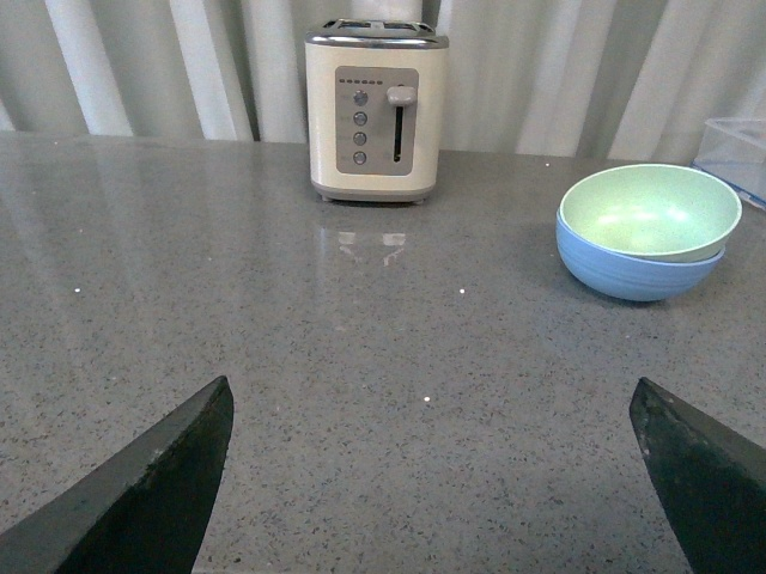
What forward distance along the gripper's axis separates the fingertips from the blue bowl seen at (620,275)? I need it in m. Leave out the unit. 0.25
Check whether the cream toaster seen at (376,72) sits less than 0.8 m away from the jaw tips. True or false? True
How much space is there between your fingertips and the green bowl seen at (655,212)? I need it in m. Leave out the unit. 0.43
